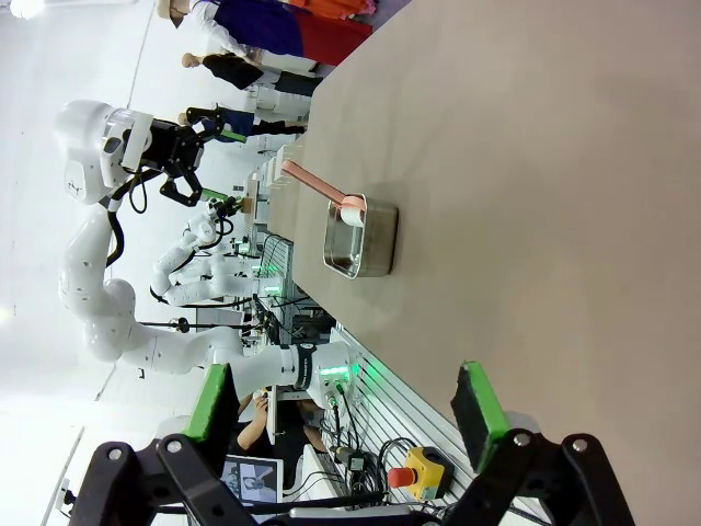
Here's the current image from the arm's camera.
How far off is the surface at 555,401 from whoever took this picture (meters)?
0.288 meters.
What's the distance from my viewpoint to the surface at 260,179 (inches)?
126.7 inches.
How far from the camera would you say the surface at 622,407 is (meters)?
0.228 meters.
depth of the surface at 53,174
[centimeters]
326.9 centimeters.
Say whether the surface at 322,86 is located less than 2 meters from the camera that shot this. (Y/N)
Y.
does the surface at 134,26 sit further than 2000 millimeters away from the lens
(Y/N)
Y.
